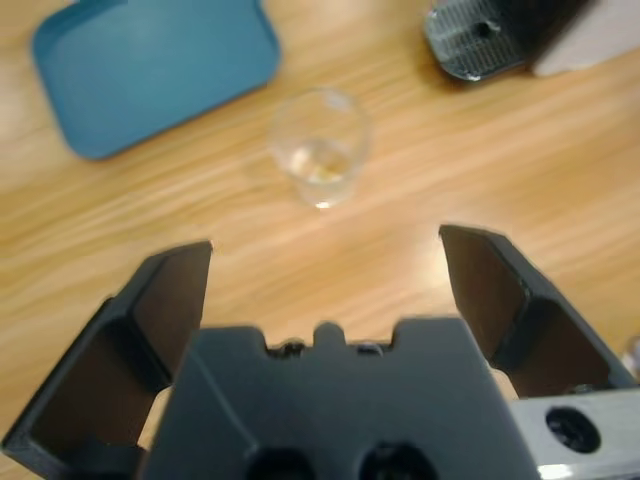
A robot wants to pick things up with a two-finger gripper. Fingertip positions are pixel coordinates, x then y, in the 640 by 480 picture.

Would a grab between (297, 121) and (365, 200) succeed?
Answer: No

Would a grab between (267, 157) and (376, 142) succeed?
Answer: Yes

